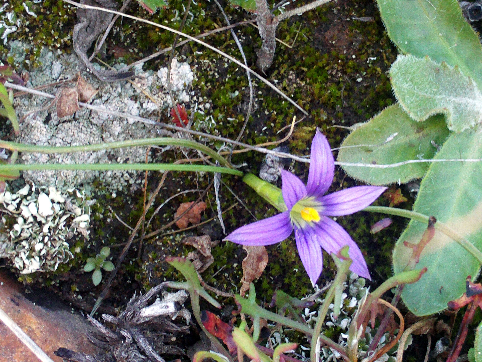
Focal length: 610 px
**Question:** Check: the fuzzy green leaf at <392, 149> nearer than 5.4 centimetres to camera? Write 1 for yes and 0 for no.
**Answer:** 0

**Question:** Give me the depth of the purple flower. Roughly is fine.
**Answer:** Somewhere near 10 centimetres.

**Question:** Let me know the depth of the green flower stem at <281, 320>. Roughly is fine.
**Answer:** Estimated at 10 centimetres.

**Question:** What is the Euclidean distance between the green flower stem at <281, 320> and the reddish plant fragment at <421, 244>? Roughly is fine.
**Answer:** I'd say 3 centimetres.

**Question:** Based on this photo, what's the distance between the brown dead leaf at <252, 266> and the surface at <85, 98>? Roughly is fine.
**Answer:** Straight line: 4 centimetres.

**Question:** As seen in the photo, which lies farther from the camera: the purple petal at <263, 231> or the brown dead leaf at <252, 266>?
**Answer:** It's the brown dead leaf.

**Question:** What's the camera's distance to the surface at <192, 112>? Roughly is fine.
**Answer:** Depth: 12 centimetres.

